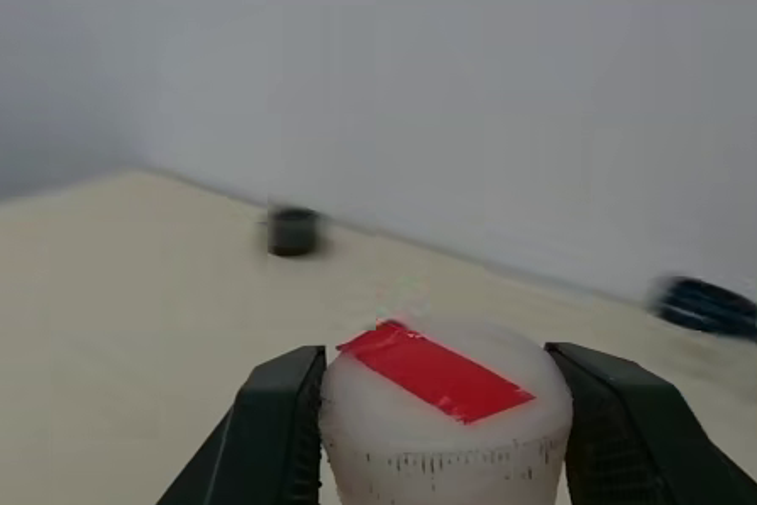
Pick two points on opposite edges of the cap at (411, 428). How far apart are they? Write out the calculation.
Actual size ≈ 3.1 cm
Edge pixels: (322, 418), (564, 447)
Size in the image = √((564 - 322)² + (447 - 418)²) = 244 px
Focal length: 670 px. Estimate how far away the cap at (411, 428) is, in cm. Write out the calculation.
Depth = focal length × actual size / size in the image = 670 × 3.1 / 244 = 8.5 cm
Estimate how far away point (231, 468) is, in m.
0.07
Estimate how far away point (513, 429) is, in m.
0.08
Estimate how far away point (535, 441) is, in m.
0.08
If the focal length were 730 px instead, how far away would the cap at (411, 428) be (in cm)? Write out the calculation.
Depth = focal length × actual size / size in the image = 730 × 3.1 / 244 = 9.3 cm
